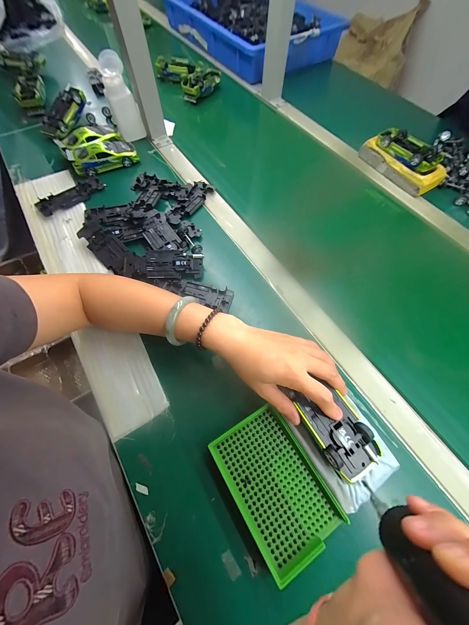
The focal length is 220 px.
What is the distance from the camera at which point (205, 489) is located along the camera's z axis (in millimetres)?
259

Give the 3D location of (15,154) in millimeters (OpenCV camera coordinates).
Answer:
(-634, -459, 645)

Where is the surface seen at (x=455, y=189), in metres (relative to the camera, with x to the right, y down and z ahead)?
(0.454, -0.252, 0.457)

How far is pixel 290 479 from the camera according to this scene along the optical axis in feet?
0.823

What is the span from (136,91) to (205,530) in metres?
0.794

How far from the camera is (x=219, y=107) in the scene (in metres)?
0.625

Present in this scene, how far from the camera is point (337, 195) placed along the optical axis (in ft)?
1.996

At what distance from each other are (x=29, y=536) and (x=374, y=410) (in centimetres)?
35.4

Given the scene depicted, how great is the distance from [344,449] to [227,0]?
53.95 inches

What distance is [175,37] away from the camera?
80.5 centimetres

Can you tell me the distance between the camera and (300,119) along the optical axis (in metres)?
0.574

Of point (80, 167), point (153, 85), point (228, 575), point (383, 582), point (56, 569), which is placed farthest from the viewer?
point (153, 85)

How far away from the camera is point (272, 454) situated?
26.1 cm

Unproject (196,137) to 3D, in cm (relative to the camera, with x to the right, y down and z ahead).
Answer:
(-12.6, -57.8, 73.4)

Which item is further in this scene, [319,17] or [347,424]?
[319,17]

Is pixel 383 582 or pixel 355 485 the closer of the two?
pixel 383 582

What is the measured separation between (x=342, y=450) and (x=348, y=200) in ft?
1.954

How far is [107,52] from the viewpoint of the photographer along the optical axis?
447 mm

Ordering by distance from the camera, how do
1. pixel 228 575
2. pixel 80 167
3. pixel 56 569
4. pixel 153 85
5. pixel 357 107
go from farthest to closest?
pixel 357 107 > pixel 153 85 > pixel 80 167 > pixel 228 575 > pixel 56 569

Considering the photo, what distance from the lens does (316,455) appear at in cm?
24.5

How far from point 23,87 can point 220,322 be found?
864mm

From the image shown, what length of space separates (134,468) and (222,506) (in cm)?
11.2

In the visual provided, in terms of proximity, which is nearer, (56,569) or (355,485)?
(56,569)
